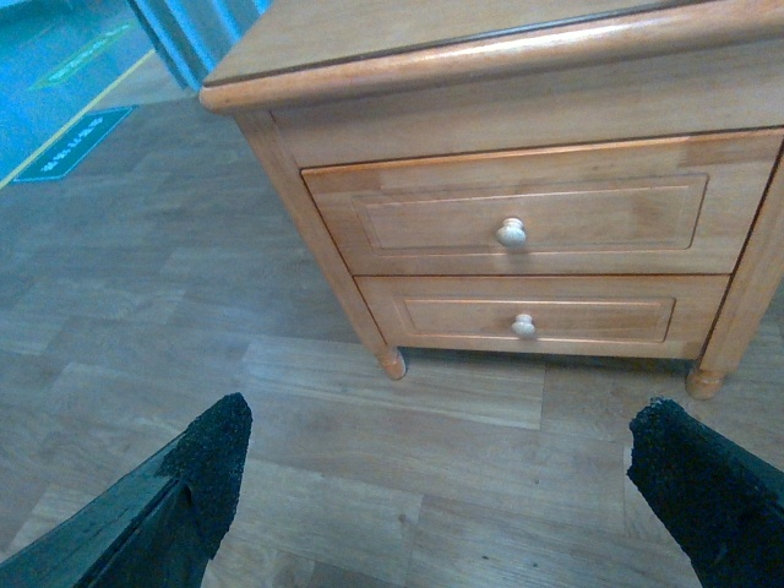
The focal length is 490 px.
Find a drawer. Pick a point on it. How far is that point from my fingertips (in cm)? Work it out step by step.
Where the fingertips would meet: at (431, 409), depth: about 10.0 cm
Drawer: at (630, 315), depth: about 50.8 cm
Ahead = object depth - fingertip depth = 50.8 - 10.0 = 40.8 cm
Right of the fingertips: about 24.1 cm
Down from the fingertips: about -0.7 cm
Total distance = sqrt(ahead^2 + right^2 + down^2) = sqrt(40.8^2 + 24.1^2 + (-0.7)^2) = 47.4 cm
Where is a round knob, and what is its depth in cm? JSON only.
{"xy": [510, 235], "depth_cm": 42.7}
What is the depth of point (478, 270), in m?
0.503
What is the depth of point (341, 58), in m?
0.356
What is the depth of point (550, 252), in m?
0.460
